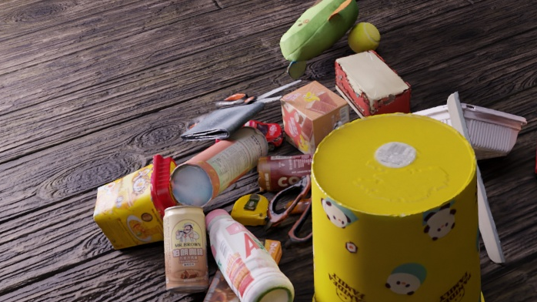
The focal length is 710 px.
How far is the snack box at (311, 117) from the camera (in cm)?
120.4
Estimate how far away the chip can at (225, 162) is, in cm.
109.6
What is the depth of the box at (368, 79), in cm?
129.2
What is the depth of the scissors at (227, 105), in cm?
125.9
